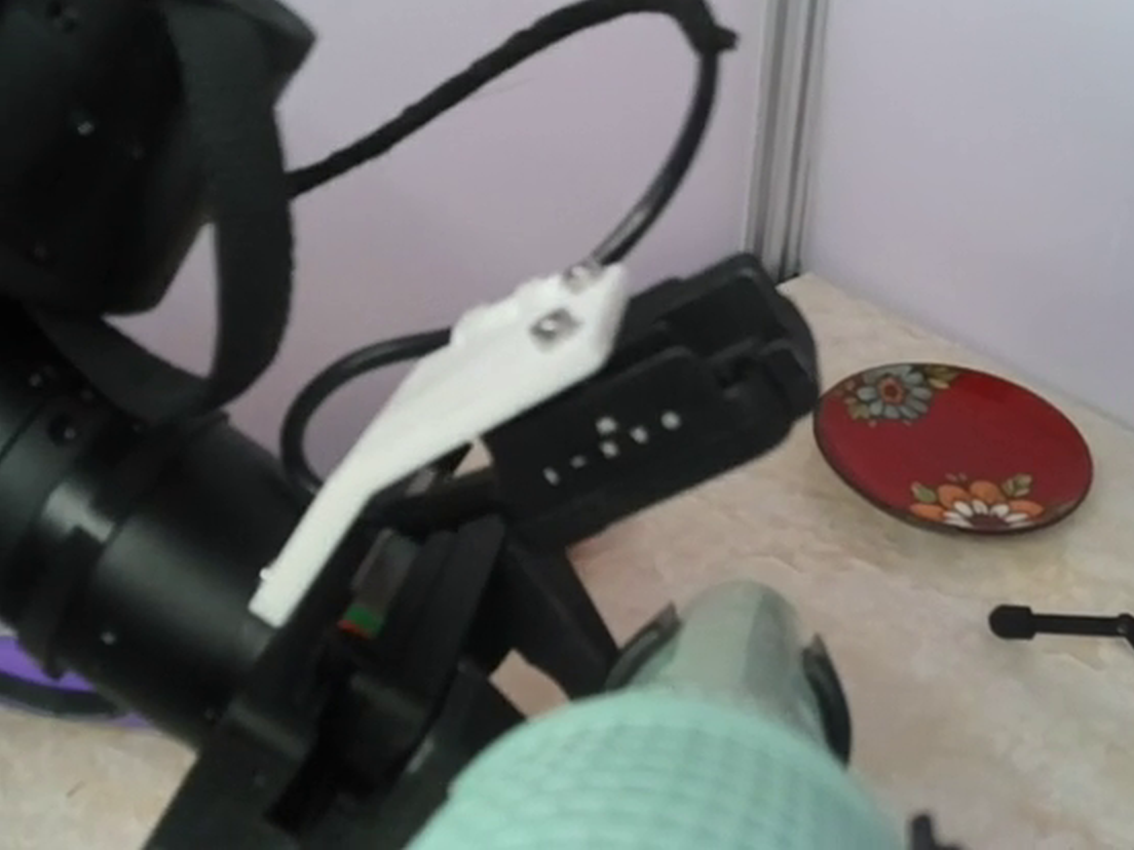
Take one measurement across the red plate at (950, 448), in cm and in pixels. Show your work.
True size ~ 15.9 cm
Edge pixels: (816, 436), (1092, 461)
Apparent size = sqrt((1092 - 816)**2 + (461 - 436)**2) = 277 px
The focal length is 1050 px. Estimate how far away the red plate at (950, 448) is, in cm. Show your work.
Depth = focal length * true size / apparent size = 1050 * 15.9 / 277 = 60.3 cm
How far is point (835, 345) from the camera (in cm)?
69.5
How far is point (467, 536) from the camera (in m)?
0.20
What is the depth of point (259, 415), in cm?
55.9
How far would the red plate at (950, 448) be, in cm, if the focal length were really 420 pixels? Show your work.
Depth = focal length * true size / apparent size = 420 * 15.9 / 277 = 24.1 cm
